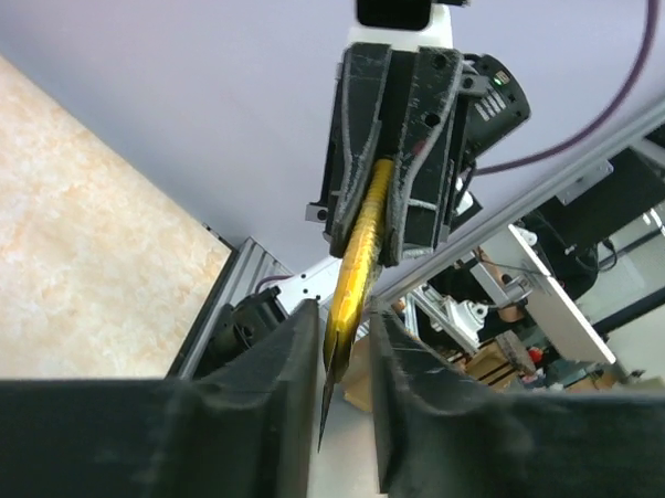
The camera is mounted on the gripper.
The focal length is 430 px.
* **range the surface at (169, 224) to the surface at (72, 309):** 25.9 centimeters.
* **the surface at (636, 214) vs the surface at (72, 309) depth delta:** 29.1 centimeters.
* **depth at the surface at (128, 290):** 60.9 centimeters.
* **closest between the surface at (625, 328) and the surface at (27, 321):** The surface at (27, 321).
